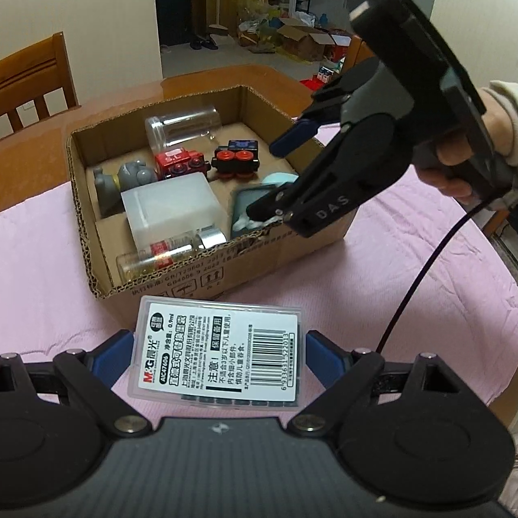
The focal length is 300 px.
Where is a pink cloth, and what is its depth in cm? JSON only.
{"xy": [14, 287], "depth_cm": 28.0}
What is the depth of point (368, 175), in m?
0.129
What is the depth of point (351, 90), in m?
0.175
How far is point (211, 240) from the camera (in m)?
0.249
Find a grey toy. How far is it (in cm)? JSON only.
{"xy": [133, 173], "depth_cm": 29.3}
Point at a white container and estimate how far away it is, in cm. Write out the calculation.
Pixel: (172, 206)
Edges: (128, 220), (216, 198)
Size in the image = √((216 - 128)² + (220 - 198)²) = 91 px
True size ≈ 8.1 cm
Depth = focal length · true size / size in the image = 300 · 8.1 / 91 = 26.7 cm
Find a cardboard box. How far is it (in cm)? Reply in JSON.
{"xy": [303, 41], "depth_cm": 232.1}
